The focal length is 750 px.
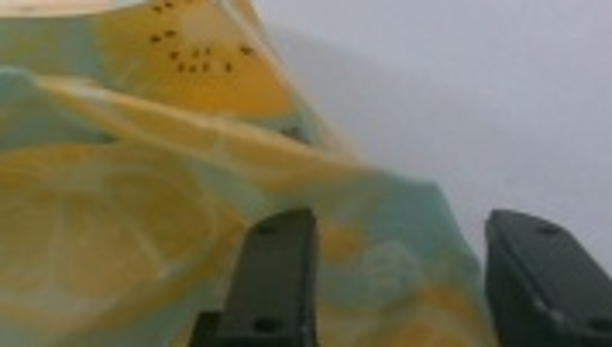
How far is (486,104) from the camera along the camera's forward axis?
0.202m

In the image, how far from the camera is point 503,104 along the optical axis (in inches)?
7.90

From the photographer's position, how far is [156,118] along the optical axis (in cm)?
9.7

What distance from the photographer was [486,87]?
206 millimetres

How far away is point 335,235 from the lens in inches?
4.32

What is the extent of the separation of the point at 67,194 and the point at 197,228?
1.8 cm

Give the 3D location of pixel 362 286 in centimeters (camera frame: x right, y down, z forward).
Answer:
(0.8, 1.6, 10.7)

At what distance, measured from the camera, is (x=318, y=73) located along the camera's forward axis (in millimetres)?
221

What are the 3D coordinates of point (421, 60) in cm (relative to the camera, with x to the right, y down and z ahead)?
(3.4, -3.3, 21.8)

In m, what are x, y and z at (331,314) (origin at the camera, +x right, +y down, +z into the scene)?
(0.004, 0.020, 0.105)

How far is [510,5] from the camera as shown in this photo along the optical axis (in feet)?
0.748

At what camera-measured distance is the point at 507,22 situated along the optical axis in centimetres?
22.3

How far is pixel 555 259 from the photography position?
8.7cm

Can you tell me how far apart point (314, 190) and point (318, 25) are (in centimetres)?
13.7
